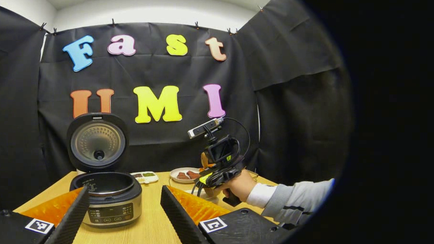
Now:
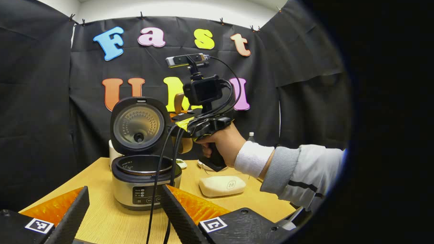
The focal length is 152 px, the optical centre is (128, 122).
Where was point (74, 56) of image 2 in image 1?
[43, 68]
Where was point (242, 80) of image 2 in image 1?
[217, 86]
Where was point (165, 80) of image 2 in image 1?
[135, 90]
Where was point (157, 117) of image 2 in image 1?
[117, 133]
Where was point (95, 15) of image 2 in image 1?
[69, 23]
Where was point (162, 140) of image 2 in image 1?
[124, 157]
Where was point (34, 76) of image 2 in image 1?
[3, 90]
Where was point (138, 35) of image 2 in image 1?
[108, 44]
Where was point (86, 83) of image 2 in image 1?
[55, 95]
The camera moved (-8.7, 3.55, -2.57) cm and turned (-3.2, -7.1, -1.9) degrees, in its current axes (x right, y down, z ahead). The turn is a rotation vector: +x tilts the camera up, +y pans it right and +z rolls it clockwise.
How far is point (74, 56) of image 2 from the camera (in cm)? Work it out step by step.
Match in image 1: (43, 68)
Lens distortion: too large to triangulate
Depth by eye ≈ 108.3 cm
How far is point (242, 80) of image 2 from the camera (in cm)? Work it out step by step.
Match in image 1: (217, 86)
Lens distortion: too large to triangulate
Depth by eye ≈ 88.5 cm
